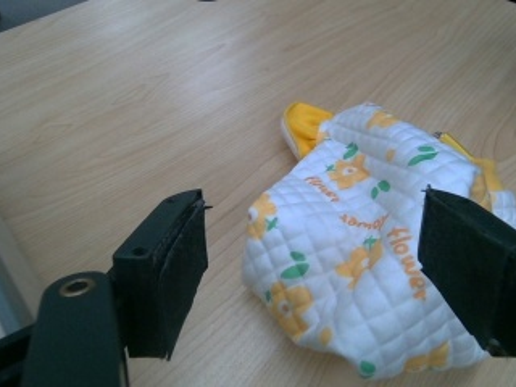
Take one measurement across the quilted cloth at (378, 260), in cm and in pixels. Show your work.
Real size ≈ 11.1 cm
Edges: (331, 352), (441, 142)
Size in pixels = √((441 - 331)² + (352 - 142)²) = 237 px
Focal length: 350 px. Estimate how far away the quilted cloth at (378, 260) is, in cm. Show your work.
Depth = focal length × real size / size in pixels = 350 × 11.1 / 237 = 16.4 cm
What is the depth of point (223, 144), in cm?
28.1
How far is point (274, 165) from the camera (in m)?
0.269
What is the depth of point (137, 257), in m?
0.068
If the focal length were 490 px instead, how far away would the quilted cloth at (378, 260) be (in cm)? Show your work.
Depth = focal length × real size / size in pixels = 490 × 11.1 / 237 = 22.9 cm
